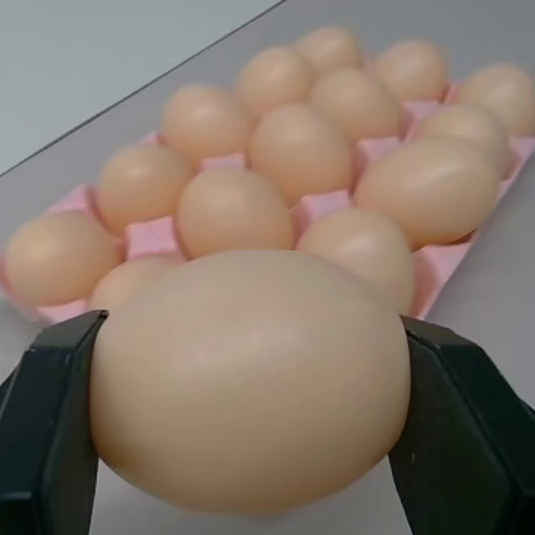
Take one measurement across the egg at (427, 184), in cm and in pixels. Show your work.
Real size ≈ 3.9 cm
Edges: (387, 154), (479, 223)
Size in the image = sqrt((479 - 387)^2 + (223 - 154)^2) = 115 px
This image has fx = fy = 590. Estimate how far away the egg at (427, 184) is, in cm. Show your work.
Distance from the camera = focal length * real size / size in the image = 590 * 3.9 / 115 = 20.0 cm
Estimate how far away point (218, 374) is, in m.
0.078
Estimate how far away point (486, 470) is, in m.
0.066
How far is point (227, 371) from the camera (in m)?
0.078
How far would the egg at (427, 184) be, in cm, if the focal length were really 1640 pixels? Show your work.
Distance from the camera = focal length * real size / size in the image = 1640 * 3.9 / 115 = 55.6 cm
